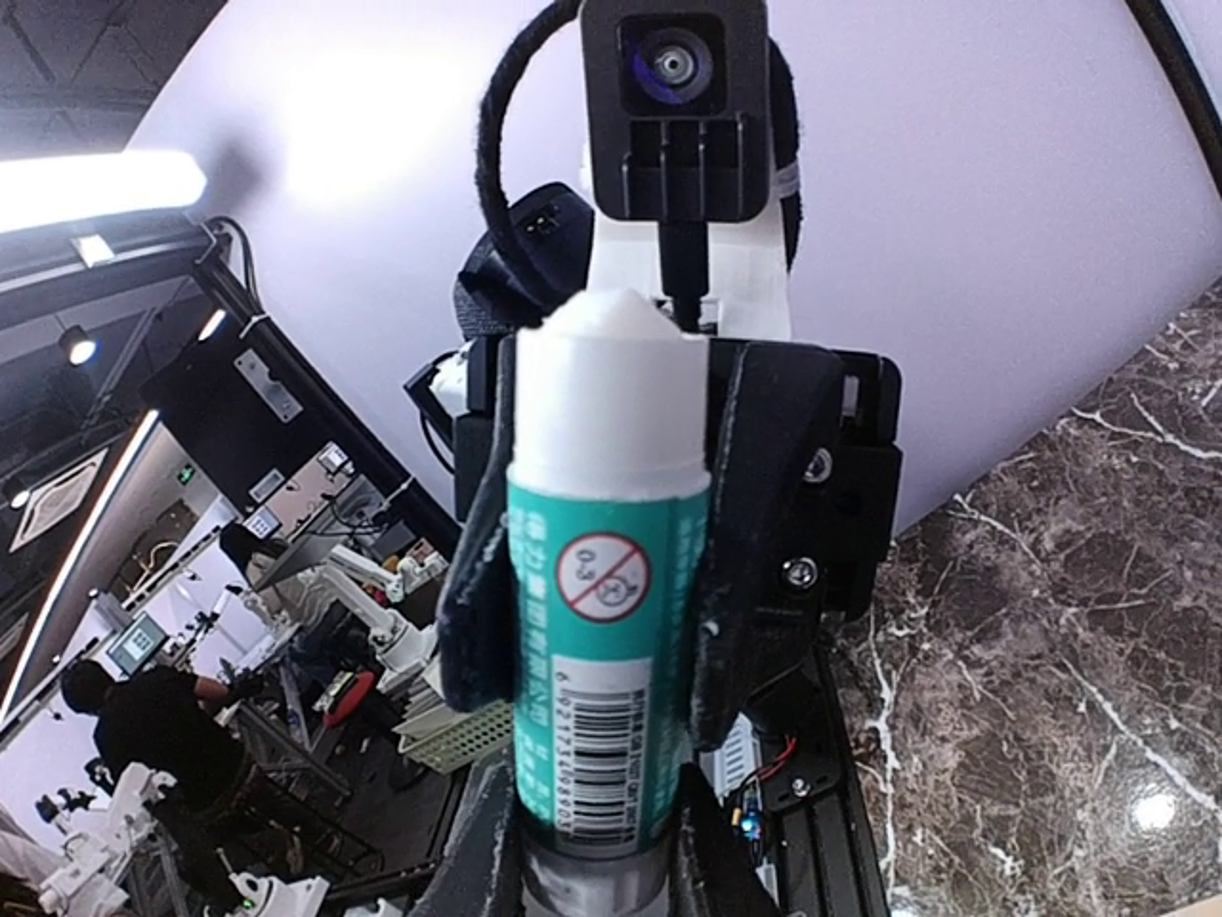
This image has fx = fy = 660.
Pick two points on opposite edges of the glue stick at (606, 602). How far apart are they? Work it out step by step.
Physical span ≈ 1.8 cm
Edges: (520, 602), (686, 602)
Span in the image = 686 − 520 = 166 px
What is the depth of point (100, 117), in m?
2.167
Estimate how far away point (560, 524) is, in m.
0.065
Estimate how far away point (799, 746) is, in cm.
49.8
